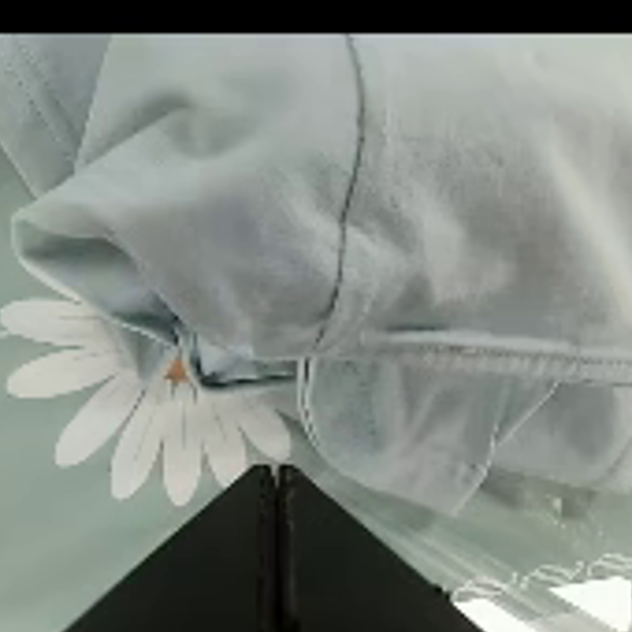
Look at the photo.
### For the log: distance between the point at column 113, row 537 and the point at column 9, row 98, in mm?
144

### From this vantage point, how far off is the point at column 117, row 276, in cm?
27.5

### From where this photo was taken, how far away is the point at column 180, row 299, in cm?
20.7

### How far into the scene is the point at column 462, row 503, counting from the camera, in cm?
34.5

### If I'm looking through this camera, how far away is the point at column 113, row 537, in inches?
11.5

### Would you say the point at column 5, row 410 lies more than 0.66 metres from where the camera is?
No.

